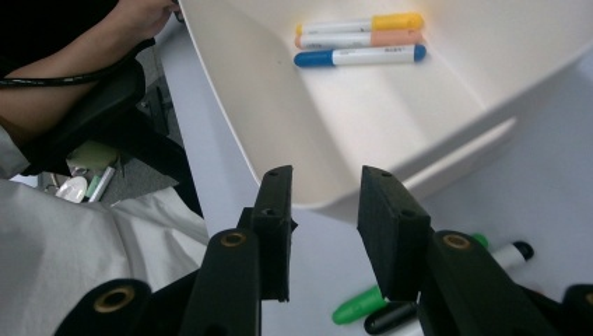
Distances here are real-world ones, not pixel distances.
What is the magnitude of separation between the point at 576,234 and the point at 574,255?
1.5cm

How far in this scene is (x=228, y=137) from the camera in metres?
0.367

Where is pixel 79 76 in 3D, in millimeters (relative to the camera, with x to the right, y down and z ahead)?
(-297, -125, 412)

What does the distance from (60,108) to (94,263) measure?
0.225 metres

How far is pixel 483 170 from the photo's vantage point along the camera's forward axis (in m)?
0.249

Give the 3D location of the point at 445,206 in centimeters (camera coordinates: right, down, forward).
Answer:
(12.5, 3.2, 25.3)

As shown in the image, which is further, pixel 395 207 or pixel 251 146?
pixel 251 146

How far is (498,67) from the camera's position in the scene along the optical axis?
0.783 feet

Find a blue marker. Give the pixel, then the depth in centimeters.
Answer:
(357, 56), 30.2 centimeters

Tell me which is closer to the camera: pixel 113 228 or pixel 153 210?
pixel 113 228

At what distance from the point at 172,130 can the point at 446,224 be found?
4.439 feet

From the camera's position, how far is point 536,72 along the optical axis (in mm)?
207

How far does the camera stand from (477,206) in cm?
24.4

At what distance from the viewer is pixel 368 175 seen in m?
0.095

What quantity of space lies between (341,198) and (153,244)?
14.72 inches

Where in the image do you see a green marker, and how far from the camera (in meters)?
(361, 304), 0.250 meters

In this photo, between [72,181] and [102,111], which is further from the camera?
[72,181]

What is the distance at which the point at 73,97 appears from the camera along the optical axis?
42.7 cm

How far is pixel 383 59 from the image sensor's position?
0.292 meters
